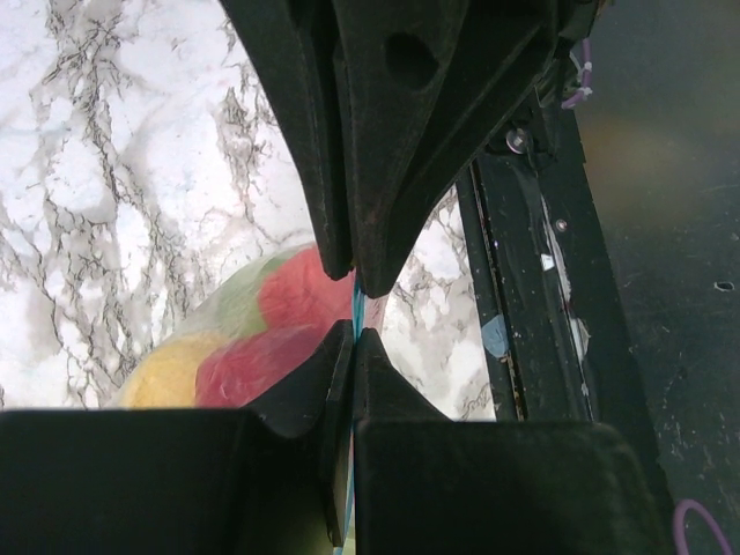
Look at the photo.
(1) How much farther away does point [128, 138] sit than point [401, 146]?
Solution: Approximately 30.7 centimetres
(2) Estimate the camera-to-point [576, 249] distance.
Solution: Approximately 45.1 centimetres
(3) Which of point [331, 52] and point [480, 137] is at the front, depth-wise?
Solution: Point [331, 52]
